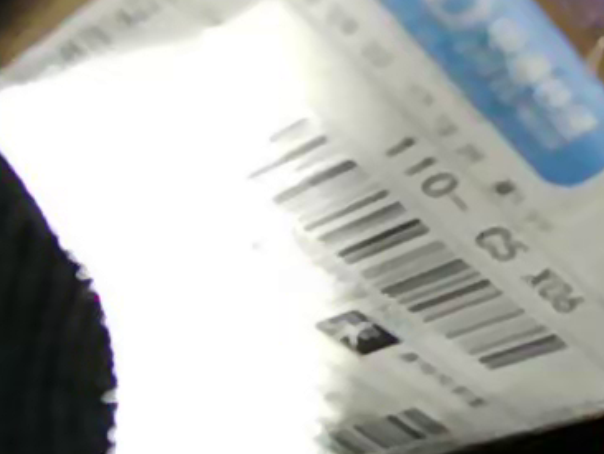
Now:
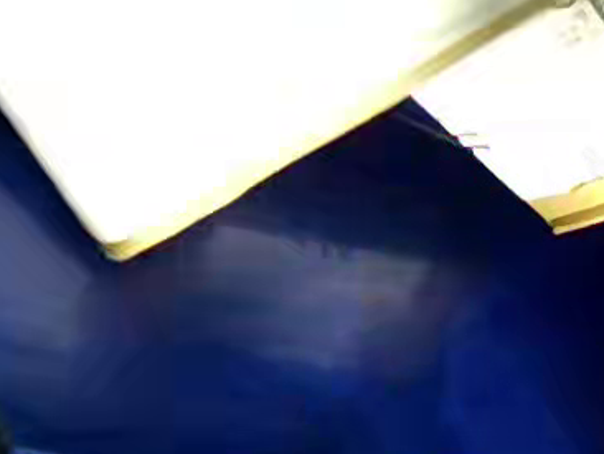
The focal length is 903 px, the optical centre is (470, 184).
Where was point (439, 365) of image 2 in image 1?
hidden
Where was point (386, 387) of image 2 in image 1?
hidden
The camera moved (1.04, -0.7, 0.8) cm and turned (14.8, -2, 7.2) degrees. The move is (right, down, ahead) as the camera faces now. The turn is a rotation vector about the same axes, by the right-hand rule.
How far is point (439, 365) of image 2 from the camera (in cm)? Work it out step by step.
In image 1: hidden, so can't triangulate
Estimated depth ≈ 25.5 cm
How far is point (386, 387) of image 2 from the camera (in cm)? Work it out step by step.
In image 1: hidden, so can't triangulate
Estimated depth ≈ 24.1 cm
